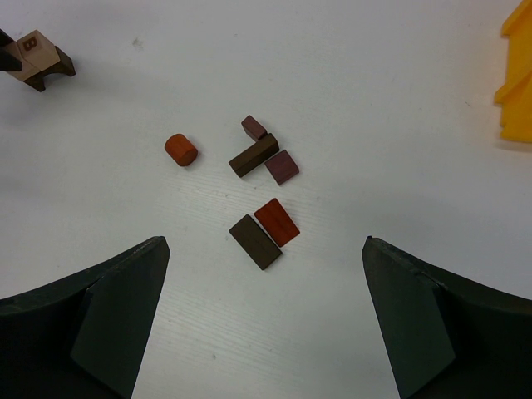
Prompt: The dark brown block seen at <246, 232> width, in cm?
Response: 2.9 cm or so.

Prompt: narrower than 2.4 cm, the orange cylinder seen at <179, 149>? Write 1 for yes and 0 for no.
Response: 0

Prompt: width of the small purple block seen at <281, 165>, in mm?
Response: About 30 mm, judging by the image.

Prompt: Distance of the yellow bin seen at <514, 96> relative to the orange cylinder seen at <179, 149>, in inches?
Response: The distance is about 14.5 in.

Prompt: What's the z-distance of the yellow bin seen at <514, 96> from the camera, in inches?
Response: About 13.4 in from the camera.

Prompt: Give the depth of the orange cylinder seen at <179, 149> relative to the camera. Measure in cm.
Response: 38.3 cm, roughly.

